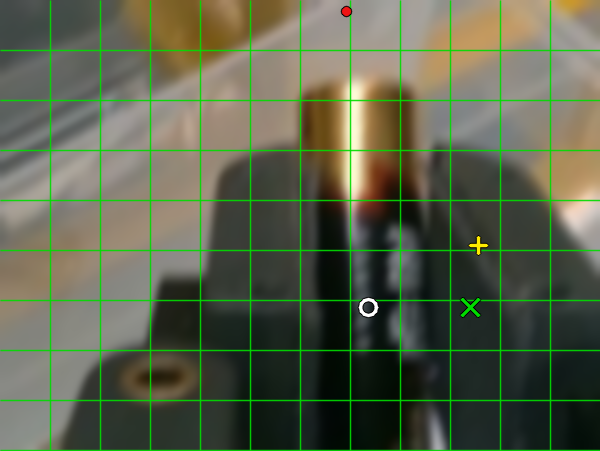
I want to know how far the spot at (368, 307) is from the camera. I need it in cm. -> around 9.1 centimeters
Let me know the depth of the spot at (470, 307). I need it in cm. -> around 8.5 centimeters
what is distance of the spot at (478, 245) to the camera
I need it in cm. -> around 8.6 centimeters
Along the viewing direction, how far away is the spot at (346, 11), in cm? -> around 13.1 centimeters
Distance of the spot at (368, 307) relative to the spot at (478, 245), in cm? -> around 1.2 centimeters
